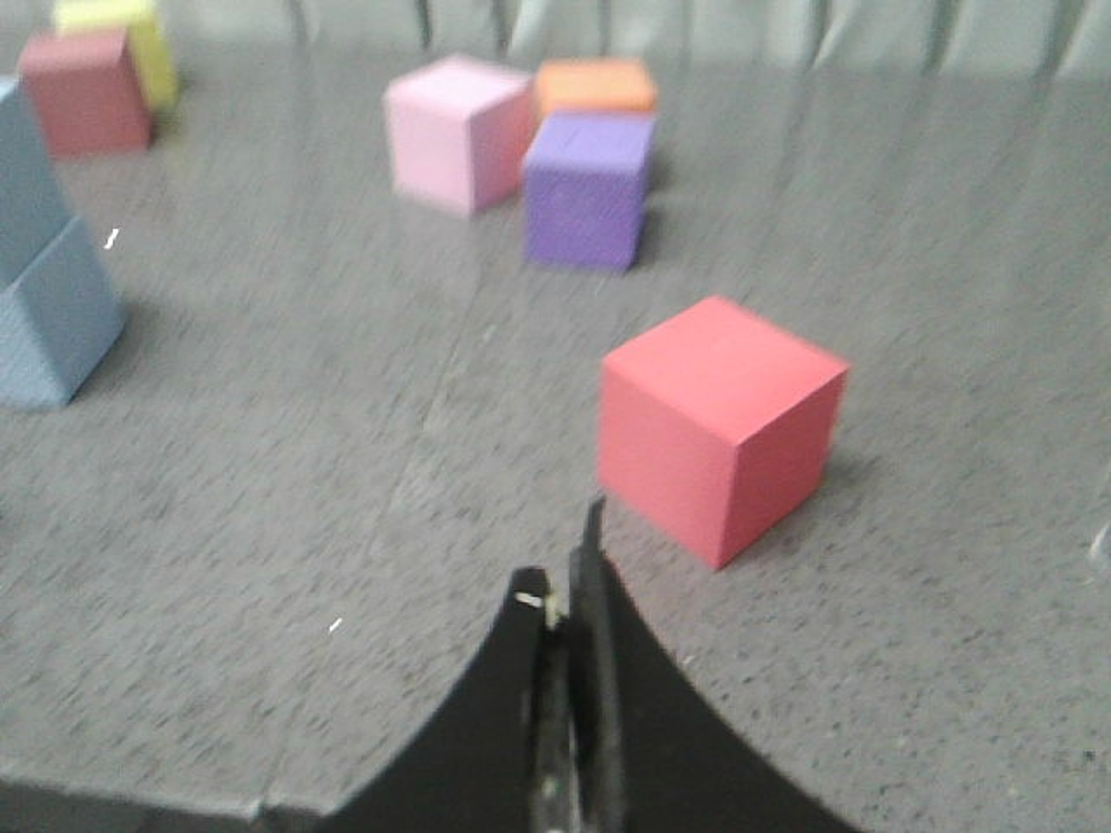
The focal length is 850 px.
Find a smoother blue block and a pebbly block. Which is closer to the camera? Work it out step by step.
Smoother blue block: at (59, 311), depth ≈ 36.8 cm
Pebbly block: at (587, 160), depth ≈ 43.1 cm
Comparison: 36.8 < 43.1
Answer: smoother blue block
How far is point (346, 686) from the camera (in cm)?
26.8
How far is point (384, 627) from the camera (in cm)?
28.5
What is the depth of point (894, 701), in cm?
26.3
